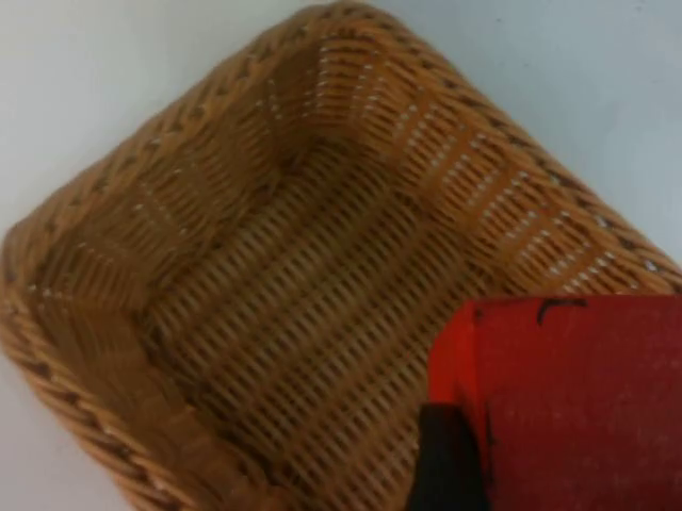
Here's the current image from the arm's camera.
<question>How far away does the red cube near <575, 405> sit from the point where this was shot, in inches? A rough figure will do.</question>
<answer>4 inches.</answer>
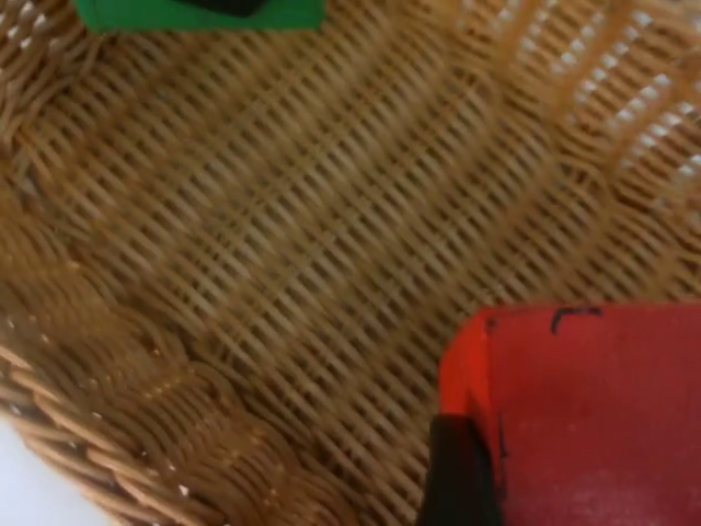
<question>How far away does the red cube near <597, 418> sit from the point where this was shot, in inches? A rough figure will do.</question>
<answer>4 inches.</answer>
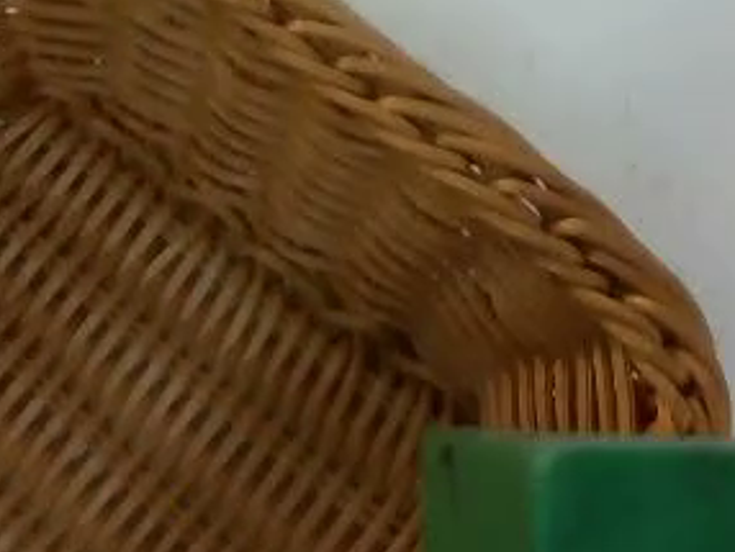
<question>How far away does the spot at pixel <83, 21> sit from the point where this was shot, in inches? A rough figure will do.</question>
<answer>12 inches.</answer>
